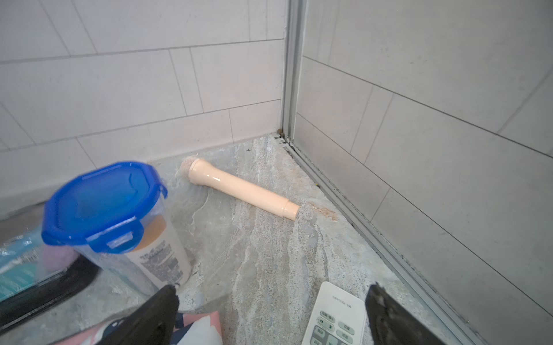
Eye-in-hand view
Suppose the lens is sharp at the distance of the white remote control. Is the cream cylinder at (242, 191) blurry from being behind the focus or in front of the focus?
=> behind the focus
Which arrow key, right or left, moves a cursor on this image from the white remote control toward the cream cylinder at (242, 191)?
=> left
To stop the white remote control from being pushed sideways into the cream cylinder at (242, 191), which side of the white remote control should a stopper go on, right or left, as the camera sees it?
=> left
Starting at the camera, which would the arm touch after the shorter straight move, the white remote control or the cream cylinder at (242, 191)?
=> the white remote control
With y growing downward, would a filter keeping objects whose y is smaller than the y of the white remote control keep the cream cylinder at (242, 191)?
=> yes
